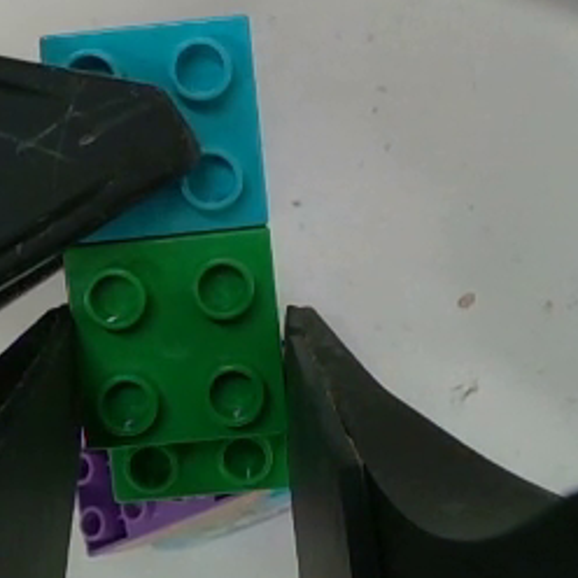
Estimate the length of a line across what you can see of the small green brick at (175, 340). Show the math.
Real size ≈ 3.0 cm
Endpoints: (166, 239), (185, 441)
Size in the image = sqrt((185 - 166)^2 + (441 - 239)^2) = 203 px
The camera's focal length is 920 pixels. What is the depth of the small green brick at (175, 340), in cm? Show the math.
Depth = focal length * real size / size in the image = 920 * 3.0 / 203 = 13.6 cm
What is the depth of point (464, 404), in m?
0.273
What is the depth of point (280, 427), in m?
0.137
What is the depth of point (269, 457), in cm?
14.0
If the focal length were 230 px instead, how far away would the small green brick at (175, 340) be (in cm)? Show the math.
Depth = focal length * real size / size in the image = 230 * 3.0 / 203 = 3.4 cm
